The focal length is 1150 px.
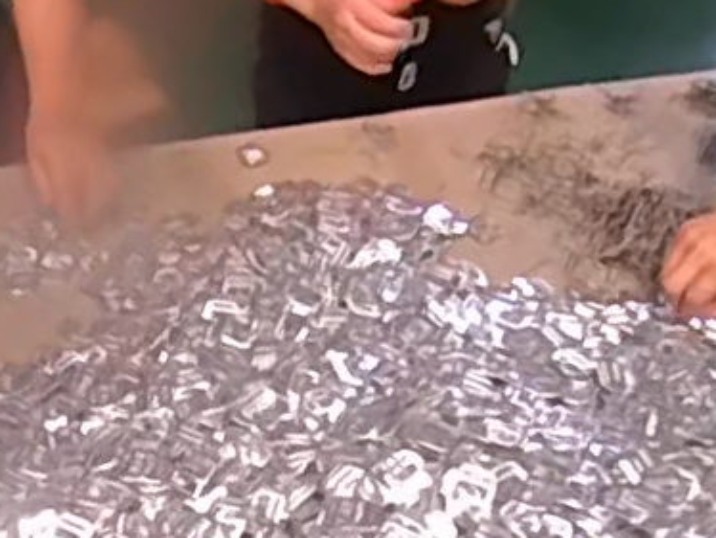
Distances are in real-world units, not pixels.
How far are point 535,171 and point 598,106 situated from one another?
15.5 cm

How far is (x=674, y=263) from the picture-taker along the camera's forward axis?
1042mm

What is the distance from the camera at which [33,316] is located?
1035 millimetres

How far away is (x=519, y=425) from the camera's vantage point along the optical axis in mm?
824

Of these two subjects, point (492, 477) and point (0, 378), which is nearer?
point (492, 477)

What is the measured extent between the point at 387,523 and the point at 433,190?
0.550m

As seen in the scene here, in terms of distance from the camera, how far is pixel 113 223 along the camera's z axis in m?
1.122

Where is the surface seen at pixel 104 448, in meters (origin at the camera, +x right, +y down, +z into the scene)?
(-0.198, 0.140, 0.876)

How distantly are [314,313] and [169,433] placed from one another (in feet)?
0.630

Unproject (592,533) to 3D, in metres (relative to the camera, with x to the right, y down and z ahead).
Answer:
(0.151, 0.170, 0.734)

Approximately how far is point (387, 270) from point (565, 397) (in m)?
0.241

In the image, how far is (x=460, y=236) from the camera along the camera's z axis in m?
1.158

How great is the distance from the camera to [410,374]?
883 millimetres

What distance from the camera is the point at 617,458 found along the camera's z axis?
0.805 m

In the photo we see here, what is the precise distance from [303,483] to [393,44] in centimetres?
60.7

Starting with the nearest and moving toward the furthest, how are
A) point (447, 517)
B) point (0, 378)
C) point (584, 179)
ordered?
point (447, 517) → point (0, 378) → point (584, 179)

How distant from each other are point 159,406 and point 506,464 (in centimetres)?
29.2

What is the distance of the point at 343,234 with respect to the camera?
1110 mm

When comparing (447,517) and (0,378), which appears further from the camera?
(0,378)

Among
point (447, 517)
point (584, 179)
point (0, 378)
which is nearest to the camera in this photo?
point (447, 517)

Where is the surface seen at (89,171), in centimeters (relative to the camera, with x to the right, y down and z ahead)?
(-26.9, -9.6, 115.2)

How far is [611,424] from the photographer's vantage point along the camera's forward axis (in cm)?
85.8
